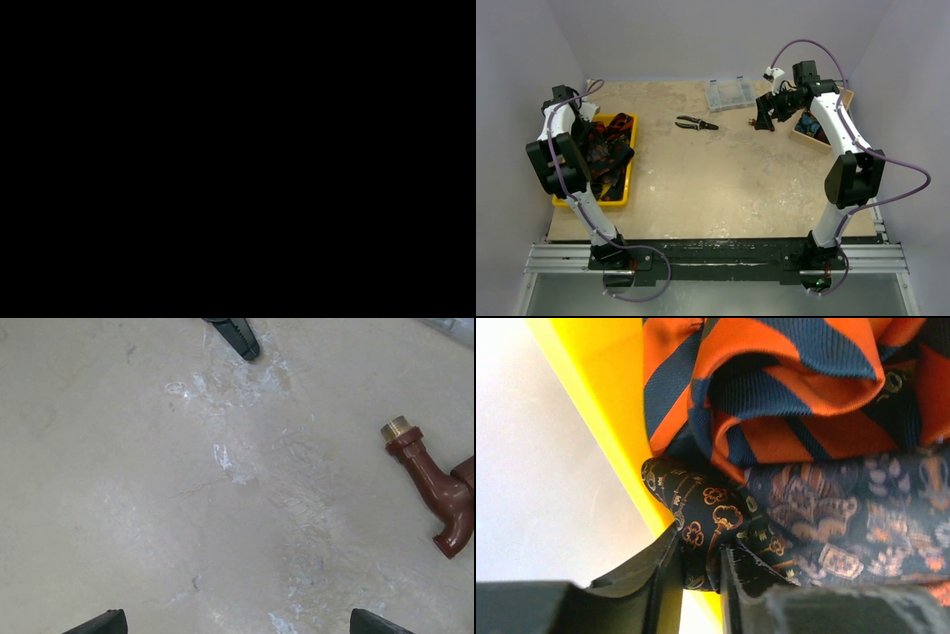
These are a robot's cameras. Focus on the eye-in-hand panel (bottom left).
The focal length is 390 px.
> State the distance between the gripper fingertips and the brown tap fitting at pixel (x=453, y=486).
0.205 m
